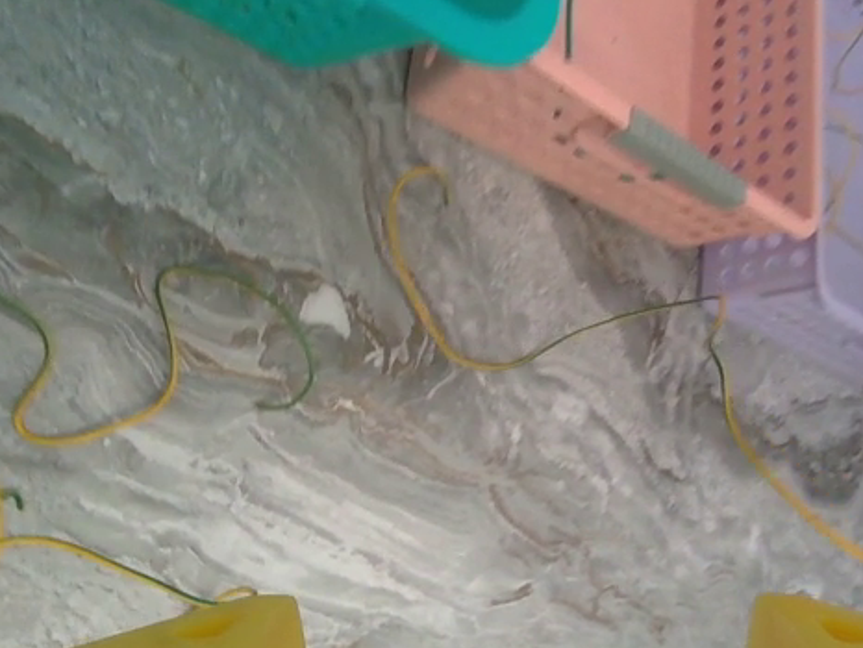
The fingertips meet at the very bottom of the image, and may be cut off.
the teal basket at x=321, y=12 less than 9 cm from the end effector fingertips
=> No
Along the line the hand is pointing, how far ahead of the fingertips does the pink basket at x=691, y=82 lie? Give it in centimeters.
=> About 41 cm
how much up/down does the arm need to go, in the tool frame, to face the pink basket at x=691, y=82 straight on
Give it in centimeters.
=> 3 cm up
Measure the sideways offset of the pink basket at x=691, y=82 from the jaws. Give it in centimeters.
=> 10 cm right
